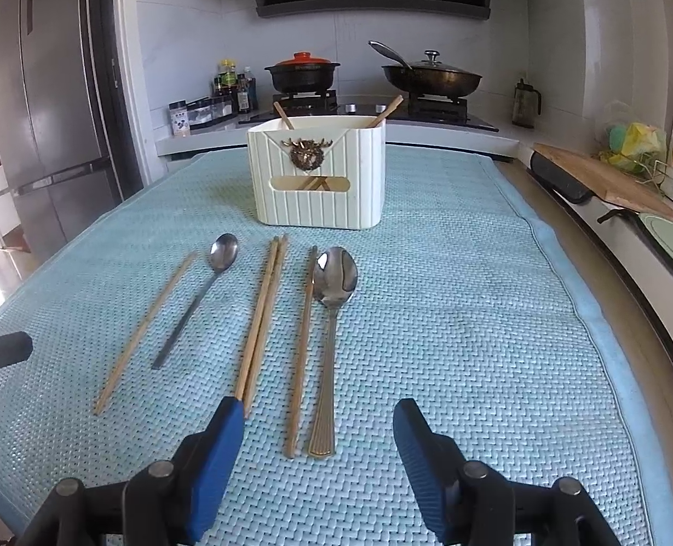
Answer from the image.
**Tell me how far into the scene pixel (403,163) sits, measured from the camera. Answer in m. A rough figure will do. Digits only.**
0.66

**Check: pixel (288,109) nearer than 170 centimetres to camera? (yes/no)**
yes

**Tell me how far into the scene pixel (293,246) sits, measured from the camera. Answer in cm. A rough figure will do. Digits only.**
37

